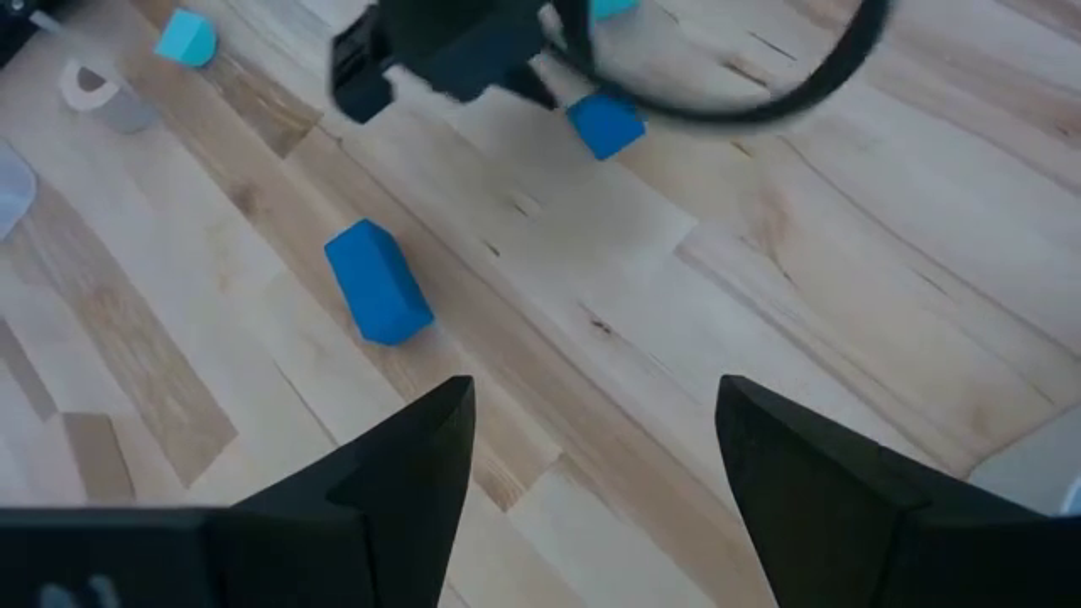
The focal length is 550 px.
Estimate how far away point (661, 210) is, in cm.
28.9
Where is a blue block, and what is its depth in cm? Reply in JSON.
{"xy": [384, 298], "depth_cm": 28.3}
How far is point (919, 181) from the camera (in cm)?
26.1
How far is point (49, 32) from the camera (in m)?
0.446
